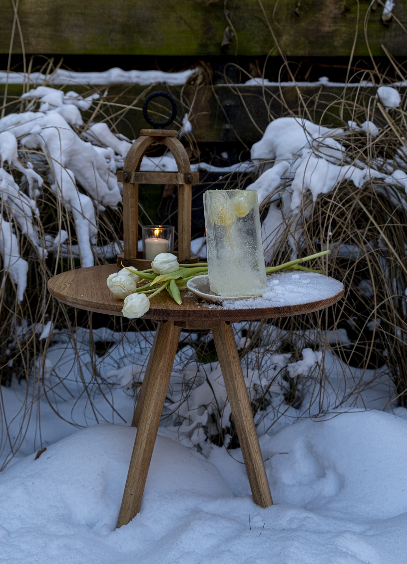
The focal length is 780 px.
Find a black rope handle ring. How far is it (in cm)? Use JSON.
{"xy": [153, 121], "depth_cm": 140.0}
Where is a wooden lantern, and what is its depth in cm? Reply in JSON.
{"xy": [156, 178], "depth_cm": 138.6}
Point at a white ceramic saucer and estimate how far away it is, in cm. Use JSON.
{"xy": [206, 292], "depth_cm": 127.3}
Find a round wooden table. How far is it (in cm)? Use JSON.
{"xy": [163, 361], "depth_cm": 136.3}
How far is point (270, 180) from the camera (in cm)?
167.1
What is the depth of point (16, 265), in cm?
154.6
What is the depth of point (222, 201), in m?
1.252
